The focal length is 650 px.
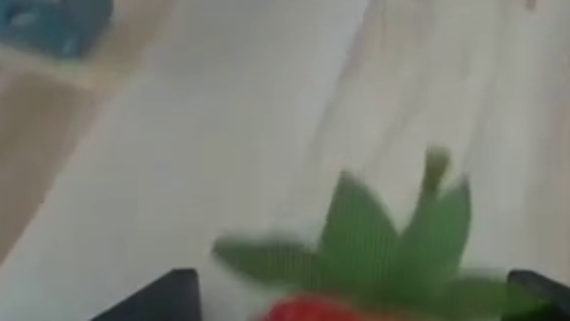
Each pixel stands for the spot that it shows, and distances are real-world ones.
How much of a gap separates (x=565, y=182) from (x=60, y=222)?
99mm

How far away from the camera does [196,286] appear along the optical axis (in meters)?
0.10

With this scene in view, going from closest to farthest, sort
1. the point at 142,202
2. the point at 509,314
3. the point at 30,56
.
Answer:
the point at 509,314
the point at 142,202
the point at 30,56

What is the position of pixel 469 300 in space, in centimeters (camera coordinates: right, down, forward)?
(3.2, 2.4, 11.0)

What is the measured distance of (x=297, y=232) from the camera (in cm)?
12.1

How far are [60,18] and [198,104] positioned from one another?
0.130ft

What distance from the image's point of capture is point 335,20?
0.15 meters

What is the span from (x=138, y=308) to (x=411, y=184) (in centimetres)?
6.3

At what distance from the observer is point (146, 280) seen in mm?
115

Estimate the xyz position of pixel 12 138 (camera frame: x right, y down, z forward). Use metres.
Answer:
(-0.055, -0.004, 0.133)

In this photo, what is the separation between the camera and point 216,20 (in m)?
0.15

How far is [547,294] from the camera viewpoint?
93mm

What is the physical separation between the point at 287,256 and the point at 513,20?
0.08 metres

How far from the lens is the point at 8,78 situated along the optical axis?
0.14m

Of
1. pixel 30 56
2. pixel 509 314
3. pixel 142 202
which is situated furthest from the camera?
pixel 30 56

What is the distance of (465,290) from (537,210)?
2.6 cm

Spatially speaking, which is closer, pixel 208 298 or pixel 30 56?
pixel 208 298

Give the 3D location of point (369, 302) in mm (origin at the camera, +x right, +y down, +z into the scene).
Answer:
(14, 24, 108)

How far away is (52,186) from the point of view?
12.6cm

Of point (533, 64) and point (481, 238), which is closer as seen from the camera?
point (481, 238)

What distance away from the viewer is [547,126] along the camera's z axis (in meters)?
0.14

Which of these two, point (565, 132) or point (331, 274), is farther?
point (565, 132)
